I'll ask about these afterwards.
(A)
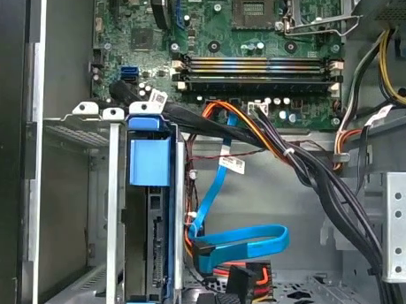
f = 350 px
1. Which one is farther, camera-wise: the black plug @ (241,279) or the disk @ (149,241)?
The disk.
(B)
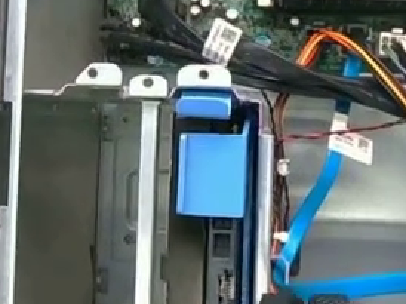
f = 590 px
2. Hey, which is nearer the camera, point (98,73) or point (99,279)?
Point (98,73).
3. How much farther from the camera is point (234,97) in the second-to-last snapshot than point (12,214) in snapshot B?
15.5 cm.
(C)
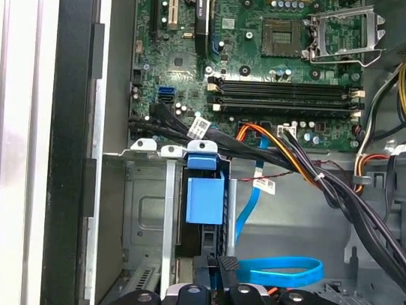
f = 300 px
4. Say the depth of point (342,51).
30.9 cm.
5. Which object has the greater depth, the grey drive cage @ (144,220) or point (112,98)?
The grey drive cage @ (144,220).
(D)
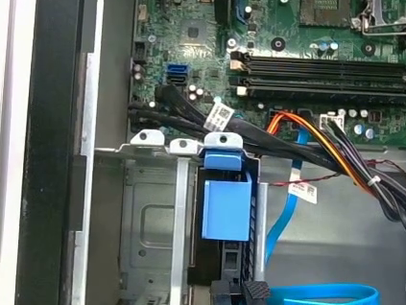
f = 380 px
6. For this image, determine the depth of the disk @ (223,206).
17.0 cm.
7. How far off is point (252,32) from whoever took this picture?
31.6 cm.
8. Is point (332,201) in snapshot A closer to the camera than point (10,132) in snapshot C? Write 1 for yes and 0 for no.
1
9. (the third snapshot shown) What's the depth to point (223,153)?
25.8 cm.
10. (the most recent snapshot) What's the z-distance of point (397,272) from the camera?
32.0 cm.
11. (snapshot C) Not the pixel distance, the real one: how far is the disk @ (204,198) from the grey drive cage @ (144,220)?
17.1 cm.
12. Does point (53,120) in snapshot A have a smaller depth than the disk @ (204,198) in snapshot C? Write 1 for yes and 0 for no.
0
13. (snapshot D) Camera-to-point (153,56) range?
31.8 cm.
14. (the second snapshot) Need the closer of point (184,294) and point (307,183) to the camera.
Point (184,294).
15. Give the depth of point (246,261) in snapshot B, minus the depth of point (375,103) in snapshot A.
-15.8 cm.
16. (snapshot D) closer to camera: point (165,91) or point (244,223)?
Point (244,223).
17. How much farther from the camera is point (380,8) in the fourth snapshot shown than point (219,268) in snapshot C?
15.8 cm.
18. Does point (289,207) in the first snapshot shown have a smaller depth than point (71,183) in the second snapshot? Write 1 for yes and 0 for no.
0
